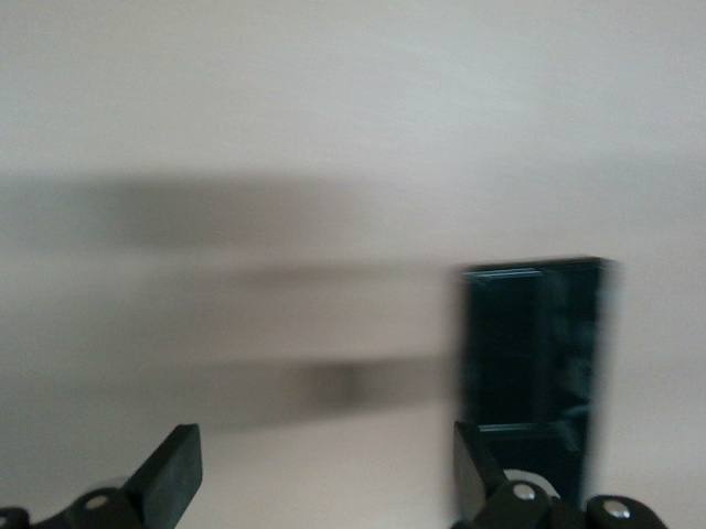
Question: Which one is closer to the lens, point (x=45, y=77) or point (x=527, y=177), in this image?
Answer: point (x=45, y=77)

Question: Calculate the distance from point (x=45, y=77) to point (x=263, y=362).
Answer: about 14.1 cm

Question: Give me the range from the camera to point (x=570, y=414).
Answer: about 22.6 cm

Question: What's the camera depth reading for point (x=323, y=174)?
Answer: about 18.0 cm

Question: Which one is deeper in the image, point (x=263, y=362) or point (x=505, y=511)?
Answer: point (x=263, y=362)

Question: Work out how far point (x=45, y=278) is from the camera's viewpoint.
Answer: about 17.7 cm

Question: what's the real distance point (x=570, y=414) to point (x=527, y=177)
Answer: about 12.9 cm

